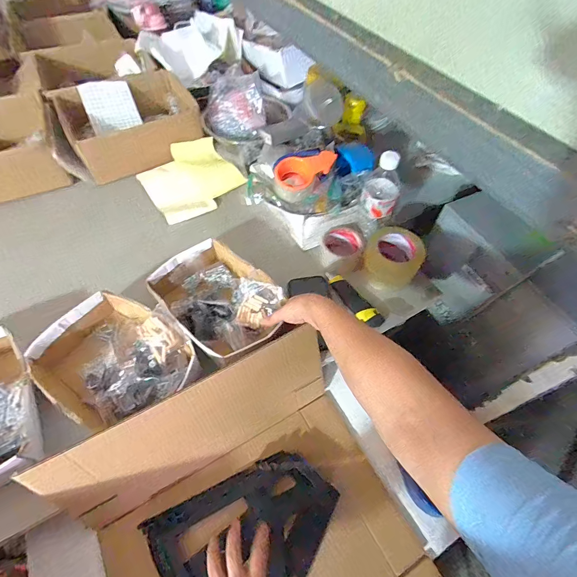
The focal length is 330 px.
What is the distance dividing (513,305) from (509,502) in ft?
1.845

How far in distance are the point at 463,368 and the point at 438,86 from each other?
2.348 feet

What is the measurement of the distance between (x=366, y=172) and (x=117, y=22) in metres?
1.298

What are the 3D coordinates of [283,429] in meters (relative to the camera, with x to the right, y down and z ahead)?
(-0.009, 0.261, 0.620)

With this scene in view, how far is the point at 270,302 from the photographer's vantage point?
0.632 m

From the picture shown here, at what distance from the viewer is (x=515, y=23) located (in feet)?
1.304

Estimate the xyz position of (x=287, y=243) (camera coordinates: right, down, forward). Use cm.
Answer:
(-0.2, -10.6, 78.7)

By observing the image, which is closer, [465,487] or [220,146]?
[465,487]

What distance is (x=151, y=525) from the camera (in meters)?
0.532

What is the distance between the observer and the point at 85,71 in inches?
47.27

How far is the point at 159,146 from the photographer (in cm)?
89.1

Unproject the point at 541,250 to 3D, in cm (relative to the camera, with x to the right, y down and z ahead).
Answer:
(42.7, -6.3, 56.5)

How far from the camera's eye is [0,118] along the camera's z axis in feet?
3.155

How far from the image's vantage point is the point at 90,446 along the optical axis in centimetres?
49.0

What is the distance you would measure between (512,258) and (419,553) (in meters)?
0.546

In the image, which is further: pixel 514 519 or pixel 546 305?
pixel 546 305

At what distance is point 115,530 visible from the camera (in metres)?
0.518

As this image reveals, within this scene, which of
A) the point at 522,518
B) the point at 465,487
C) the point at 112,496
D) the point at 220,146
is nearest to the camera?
the point at 522,518

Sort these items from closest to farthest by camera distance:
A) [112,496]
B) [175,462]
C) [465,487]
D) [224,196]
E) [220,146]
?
[465,487] < [112,496] < [175,462] < [224,196] < [220,146]

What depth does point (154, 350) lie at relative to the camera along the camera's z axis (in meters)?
0.574

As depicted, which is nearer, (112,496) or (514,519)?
(514,519)

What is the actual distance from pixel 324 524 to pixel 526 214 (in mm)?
570

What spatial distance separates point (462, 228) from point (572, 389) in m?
0.367
